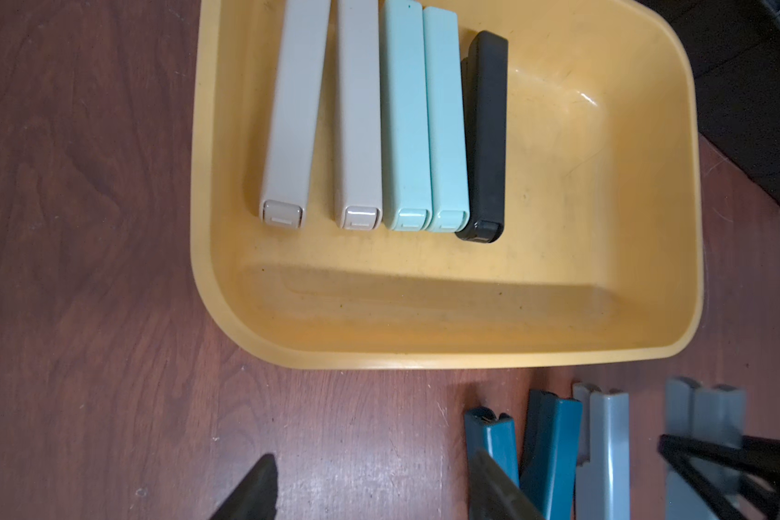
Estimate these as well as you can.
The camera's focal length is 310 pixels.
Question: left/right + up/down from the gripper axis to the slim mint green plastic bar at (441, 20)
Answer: 4.4 cm to the right, then 14.2 cm up

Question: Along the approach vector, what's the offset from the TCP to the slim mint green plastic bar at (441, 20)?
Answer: 20.8 cm

